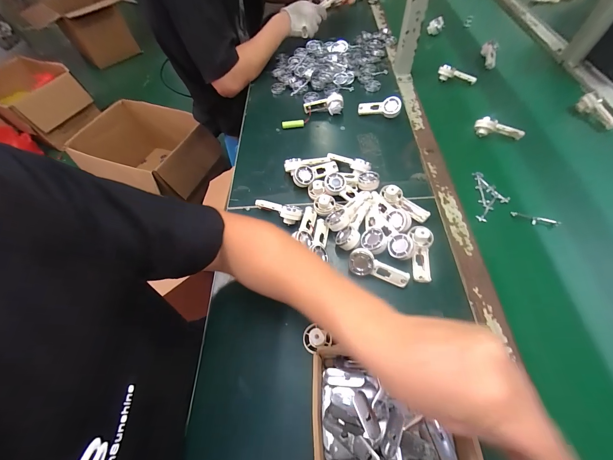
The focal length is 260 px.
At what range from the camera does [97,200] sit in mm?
218

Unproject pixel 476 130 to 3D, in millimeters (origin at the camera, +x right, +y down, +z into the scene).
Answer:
(369, -218, 563)

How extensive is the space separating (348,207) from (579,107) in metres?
0.600

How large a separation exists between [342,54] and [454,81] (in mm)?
302

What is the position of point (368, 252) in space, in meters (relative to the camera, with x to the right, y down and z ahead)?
(0.098, 0.035, 0.409)

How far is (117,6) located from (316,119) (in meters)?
1.989

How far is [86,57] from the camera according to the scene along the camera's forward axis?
5.625 feet

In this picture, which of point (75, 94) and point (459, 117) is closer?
point (459, 117)

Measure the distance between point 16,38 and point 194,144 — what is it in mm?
1679

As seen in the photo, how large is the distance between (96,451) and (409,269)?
40.2cm

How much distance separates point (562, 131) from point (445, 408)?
2.529 feet

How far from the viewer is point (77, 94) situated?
150.0 cm

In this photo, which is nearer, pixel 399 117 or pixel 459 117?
pixel 399 117

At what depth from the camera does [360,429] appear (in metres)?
0.310

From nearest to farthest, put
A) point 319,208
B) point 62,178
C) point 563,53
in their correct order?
point 62,178 < point 319,208 < point 563,53

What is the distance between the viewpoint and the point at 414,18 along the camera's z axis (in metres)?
0.605

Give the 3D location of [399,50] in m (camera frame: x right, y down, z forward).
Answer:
(0.239, -0.461, 0.664)

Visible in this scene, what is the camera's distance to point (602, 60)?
0.623 m

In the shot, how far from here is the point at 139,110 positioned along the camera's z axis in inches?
52.48

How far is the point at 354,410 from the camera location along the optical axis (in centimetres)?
31.9

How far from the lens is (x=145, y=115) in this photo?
1363mm

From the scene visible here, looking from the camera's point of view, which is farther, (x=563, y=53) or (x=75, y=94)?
(x=75, y=94)

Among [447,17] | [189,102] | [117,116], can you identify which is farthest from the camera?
[189,102]
